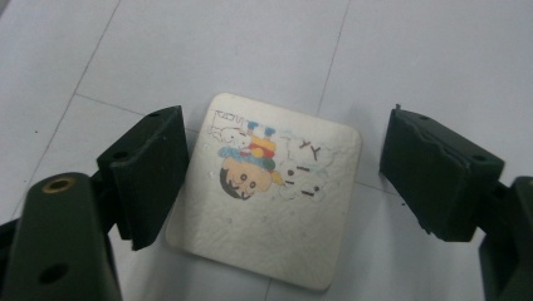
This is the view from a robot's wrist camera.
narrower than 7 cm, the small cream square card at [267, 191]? yes
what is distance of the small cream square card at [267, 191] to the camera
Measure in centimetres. It's roughly 9.4 cm from the lens.
